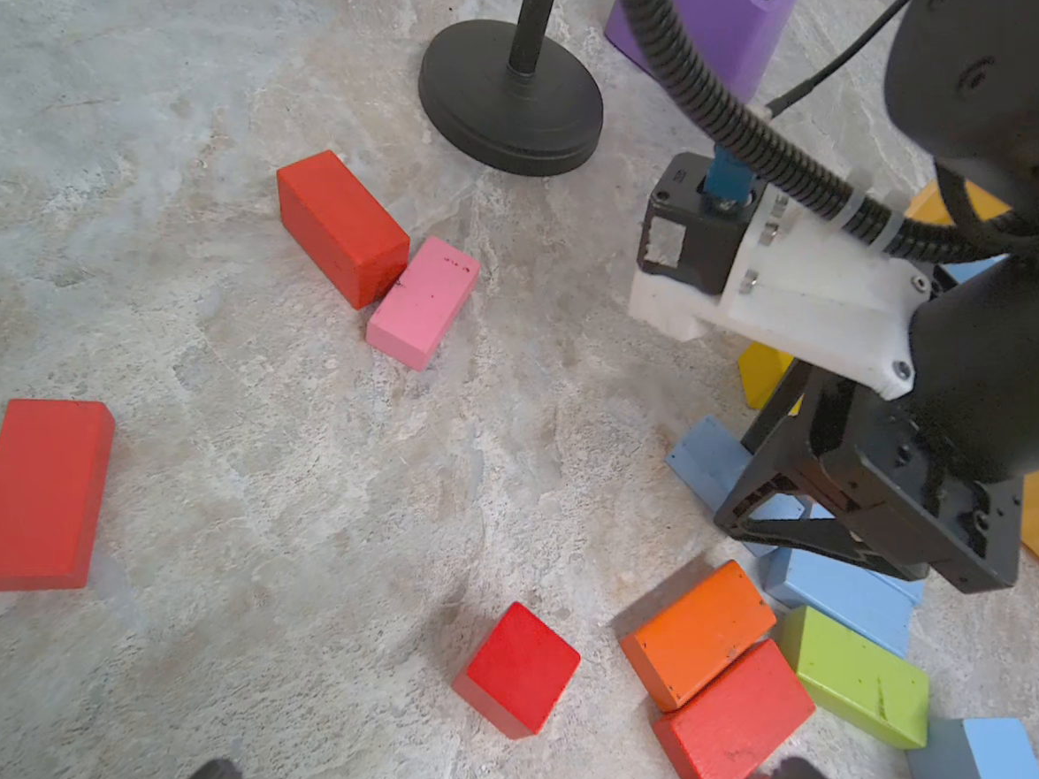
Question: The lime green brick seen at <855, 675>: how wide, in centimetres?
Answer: ~3.2 cm

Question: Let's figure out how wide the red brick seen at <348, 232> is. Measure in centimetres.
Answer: ~3.7 cm

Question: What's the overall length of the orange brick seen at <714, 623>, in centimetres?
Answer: ~5.9 cm

